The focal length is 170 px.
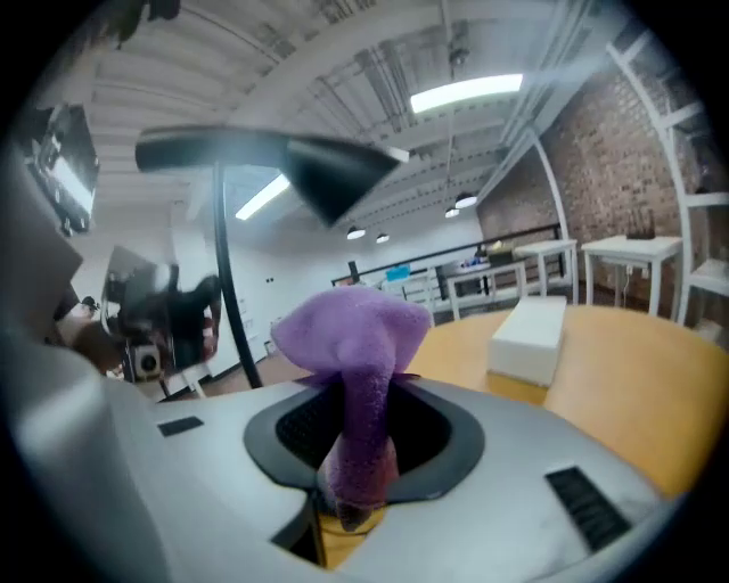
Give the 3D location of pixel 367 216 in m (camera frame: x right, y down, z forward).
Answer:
(0.044, -2.210, 5.148)

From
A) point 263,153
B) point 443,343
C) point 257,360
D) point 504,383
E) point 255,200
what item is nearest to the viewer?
point 263,153

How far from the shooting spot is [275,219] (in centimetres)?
342.1

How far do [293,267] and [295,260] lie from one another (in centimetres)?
21.7

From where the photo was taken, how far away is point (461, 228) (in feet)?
15.491

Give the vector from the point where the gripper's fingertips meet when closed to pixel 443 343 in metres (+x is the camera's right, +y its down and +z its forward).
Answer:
(0.253, 0.125, 0.394)

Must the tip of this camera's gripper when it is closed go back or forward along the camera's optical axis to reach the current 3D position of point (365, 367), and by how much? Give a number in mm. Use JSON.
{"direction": "back", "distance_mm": 23}

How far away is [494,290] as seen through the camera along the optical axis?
7.249 feet

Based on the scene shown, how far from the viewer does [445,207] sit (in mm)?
4670

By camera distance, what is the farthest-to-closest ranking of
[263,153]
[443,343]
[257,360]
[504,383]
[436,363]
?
[257,360]
[443,343]
[436,363]
[504,383]
[263,153]

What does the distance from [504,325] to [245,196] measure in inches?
150.99

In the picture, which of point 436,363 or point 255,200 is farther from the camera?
point 255,200

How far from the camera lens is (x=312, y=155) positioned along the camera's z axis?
146 mm

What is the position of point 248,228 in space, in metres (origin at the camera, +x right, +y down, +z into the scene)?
(-2.533, -1.277, 3.181)

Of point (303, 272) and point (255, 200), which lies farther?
point (303, 272)

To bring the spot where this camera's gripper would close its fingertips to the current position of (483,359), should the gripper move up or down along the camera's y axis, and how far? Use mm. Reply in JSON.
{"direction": "down", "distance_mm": 127}

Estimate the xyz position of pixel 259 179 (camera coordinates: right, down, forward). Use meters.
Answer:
(-1.777, -1.798, 2.300)

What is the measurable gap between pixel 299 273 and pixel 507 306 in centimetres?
444.4

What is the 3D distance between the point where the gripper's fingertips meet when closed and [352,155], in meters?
0.193

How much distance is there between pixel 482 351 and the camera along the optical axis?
1.276 feet

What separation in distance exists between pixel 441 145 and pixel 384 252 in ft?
10.618

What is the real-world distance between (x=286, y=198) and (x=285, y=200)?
0.191ft

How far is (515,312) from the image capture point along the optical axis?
1.188 feet

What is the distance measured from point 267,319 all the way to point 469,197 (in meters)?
5.035

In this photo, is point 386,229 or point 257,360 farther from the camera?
point 386,229

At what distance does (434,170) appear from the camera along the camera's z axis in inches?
137.13

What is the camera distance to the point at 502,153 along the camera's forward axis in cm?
255.5
